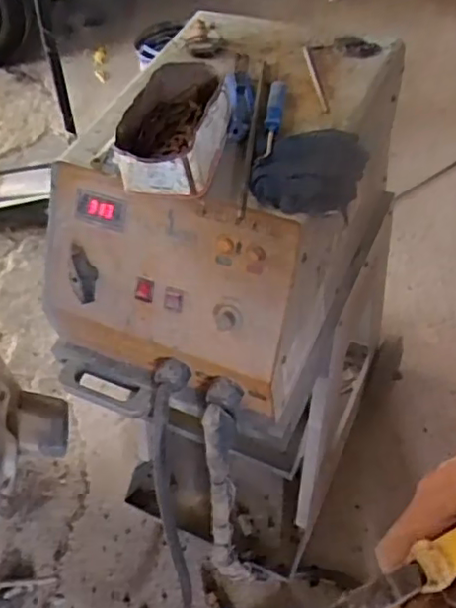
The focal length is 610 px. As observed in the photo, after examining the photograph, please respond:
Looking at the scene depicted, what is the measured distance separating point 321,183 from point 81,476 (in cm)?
111.8

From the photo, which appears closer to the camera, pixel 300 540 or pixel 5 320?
pixel 300 540

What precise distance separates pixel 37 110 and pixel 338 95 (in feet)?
5.845

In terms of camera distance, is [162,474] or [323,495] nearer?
[162,474]

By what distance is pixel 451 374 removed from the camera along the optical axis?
1.567m

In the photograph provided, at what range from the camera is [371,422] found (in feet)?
4.770

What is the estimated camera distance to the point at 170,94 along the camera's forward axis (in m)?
0.808

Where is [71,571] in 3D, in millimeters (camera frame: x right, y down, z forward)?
(-348, 598, 1386)

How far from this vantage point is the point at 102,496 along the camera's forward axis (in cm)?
150.6

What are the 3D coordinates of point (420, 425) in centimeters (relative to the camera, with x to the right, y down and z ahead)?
(48.0, 30.3, 149.0)

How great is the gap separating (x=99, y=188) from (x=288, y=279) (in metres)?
0.280

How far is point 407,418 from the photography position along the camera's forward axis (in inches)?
58.58

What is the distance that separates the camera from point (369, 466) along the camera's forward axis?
1442mm

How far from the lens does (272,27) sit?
95.3 cm

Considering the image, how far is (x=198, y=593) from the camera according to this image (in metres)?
1.328

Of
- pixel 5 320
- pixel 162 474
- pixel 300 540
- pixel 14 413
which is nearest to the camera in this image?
pixel 162 474

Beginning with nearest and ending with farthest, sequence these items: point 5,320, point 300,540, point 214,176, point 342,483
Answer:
point 214,176 < point 300,540 < point 342,483 < point 5,320

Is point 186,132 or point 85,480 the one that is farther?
point 85,480

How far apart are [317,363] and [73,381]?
1.208ft

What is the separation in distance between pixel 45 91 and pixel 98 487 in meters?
1.549

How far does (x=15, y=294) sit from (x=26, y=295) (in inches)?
1.30

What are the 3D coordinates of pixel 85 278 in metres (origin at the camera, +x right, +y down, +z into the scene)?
(-0.187, -0.034, 0.808)

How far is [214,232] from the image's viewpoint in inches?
29.15
